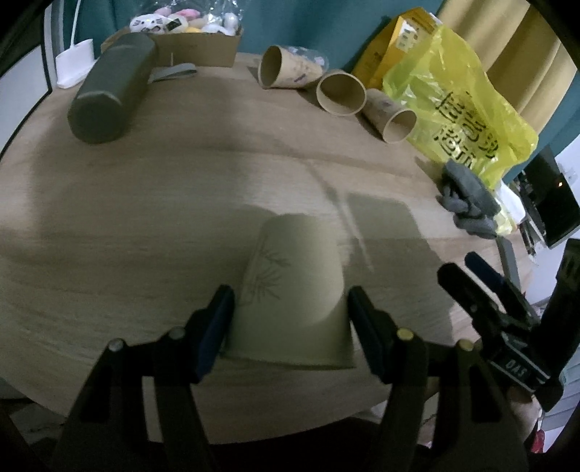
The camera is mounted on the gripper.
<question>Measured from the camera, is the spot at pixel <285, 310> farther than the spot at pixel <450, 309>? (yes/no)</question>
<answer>no</answer>
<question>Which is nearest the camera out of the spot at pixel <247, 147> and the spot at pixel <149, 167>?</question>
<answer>the spot at pixel <149, 167></answer>
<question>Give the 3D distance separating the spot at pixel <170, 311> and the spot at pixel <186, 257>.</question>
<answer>1.6 in</answer>
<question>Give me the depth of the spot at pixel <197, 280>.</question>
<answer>5.6 in</answer>
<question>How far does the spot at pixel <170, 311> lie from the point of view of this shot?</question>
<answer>5.0 in</answer>
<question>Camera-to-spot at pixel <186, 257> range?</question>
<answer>5.7 in</answer>
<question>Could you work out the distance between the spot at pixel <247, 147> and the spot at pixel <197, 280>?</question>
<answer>5.5 in</answer>
